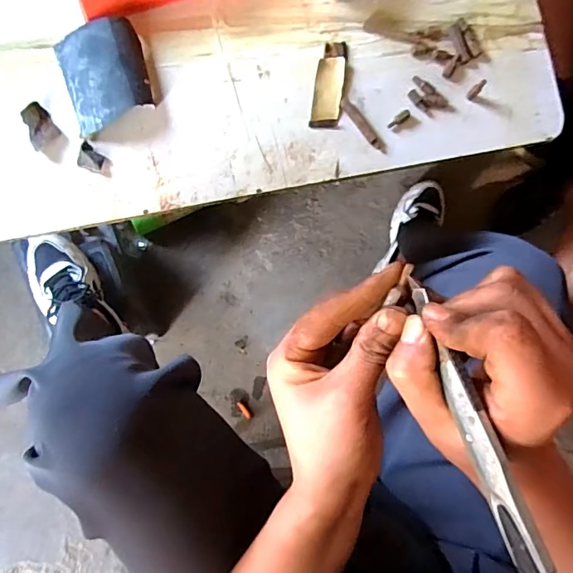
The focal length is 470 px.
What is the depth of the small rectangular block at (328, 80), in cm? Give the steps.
Endpoints: (336, 42), (324, 129)
Actual size ≈ 10.2 cm
Apparent size = sqrt((336 - 324)^2 + (129 - 42)^2) = 88 px
Depth = focal length * actual size / apparent size = 470 * 10.2 / 88 = 54.5 cm
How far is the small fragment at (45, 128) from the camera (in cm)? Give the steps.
Endpoints: (25, 106), (61, 159)
Actual size ≈ 7.2 cm
Apparent size = sqrt((61 - 25)^2 + (159 - 106)^2) = 64 px
Depth = focal length * actual size / apparent size = 470 * 7.2 / 64 = 52.9 cm
